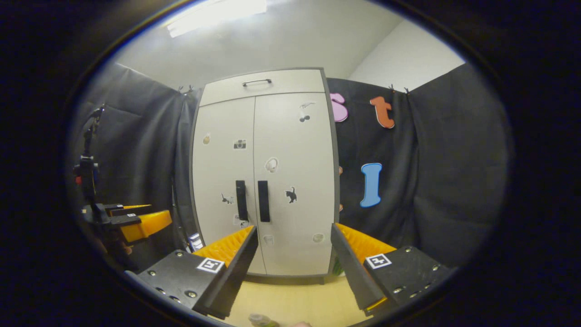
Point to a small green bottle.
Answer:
[259,320]

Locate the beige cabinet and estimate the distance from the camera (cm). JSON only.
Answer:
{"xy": [265, 181], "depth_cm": 41.9}

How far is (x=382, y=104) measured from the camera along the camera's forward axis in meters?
0.792

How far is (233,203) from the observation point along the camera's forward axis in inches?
17.04

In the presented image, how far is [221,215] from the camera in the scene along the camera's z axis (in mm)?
430

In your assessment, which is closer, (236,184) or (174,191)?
(236,184)

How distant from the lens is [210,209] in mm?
432

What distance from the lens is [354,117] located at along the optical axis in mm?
798

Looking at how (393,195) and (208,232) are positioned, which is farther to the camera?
(393,195)

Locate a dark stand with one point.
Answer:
(88, 181)

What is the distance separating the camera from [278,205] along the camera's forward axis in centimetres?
43.2

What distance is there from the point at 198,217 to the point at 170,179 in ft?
1.959

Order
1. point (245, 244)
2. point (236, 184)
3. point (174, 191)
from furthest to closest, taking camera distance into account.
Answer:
point (174, 191) → point (236, 184) → point (245, 244)

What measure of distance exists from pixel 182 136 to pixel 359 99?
1.234 meters

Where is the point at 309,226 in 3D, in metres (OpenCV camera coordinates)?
(0.060, 0.217, 0.426)

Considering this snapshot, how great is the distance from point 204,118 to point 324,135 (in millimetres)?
444

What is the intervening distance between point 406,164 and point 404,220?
49.6 cm

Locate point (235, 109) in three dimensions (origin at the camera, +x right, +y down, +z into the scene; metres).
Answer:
(-0.199, -0.233, 0.457)

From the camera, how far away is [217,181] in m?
0.437

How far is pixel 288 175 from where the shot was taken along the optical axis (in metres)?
0.437
